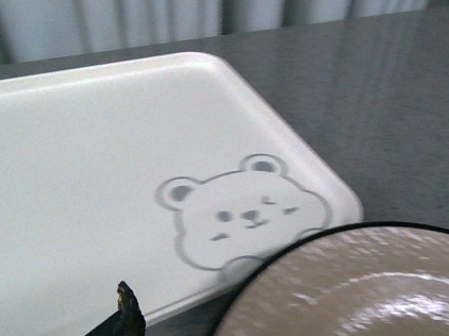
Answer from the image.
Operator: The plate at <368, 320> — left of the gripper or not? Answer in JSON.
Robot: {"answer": false}
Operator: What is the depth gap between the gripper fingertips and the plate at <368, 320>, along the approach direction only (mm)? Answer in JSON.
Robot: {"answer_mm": 87}
